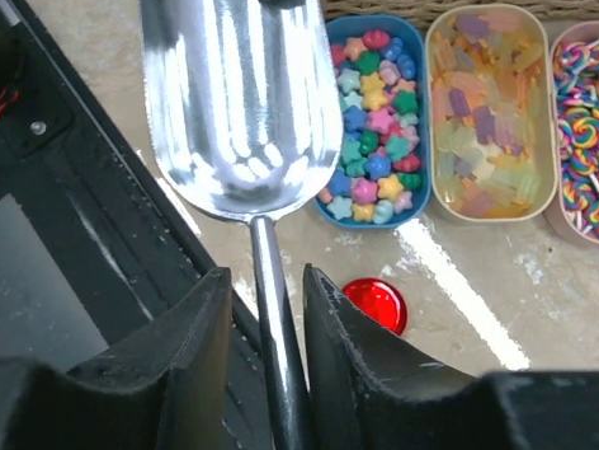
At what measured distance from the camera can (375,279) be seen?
1.503 ft

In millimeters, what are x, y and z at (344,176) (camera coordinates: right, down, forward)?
(39, -43, 447)

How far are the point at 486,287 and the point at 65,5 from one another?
1.665 ft

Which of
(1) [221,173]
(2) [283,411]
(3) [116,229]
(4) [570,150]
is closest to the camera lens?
(2) [283,411]

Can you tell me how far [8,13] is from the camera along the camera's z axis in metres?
0.501

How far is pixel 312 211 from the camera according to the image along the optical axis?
47.3 centimetres

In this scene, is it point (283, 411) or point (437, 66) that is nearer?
point (283, 411)

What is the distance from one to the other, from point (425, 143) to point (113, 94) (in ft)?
1.016

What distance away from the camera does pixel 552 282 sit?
454 millimetres

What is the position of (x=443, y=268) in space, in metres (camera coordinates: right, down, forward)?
(0.130, 0.040, 0.461)

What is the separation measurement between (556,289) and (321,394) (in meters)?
0.426

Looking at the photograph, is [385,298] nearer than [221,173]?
No

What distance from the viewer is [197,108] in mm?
159

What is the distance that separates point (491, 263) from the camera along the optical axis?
45.9 cm

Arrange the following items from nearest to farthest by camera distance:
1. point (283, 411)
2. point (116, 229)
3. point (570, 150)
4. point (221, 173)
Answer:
point (283, 411) < point (221, 173) < point (570, 150) < point (116, 229)

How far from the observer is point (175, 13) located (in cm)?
16.6

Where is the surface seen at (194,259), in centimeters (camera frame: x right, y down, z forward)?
(-10.0, 3.3, 47.3)

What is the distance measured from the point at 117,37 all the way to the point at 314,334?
481 mm

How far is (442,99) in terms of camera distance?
0.453m

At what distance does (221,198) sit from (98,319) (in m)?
0.371

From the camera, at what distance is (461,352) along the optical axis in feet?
1.487

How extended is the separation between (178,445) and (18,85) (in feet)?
1.754

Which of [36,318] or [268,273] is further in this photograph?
[36,318]
